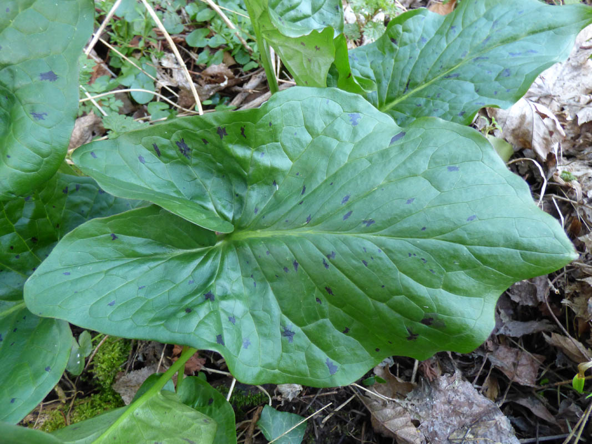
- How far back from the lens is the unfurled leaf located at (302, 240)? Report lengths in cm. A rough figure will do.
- 15 centimetres
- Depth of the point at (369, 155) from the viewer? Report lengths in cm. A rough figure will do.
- 15 centimetres
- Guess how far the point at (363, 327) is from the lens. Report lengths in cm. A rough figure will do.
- 15 centimetres
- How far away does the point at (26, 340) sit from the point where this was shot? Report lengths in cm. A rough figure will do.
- 16 centimetres
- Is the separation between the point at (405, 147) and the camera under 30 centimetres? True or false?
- true
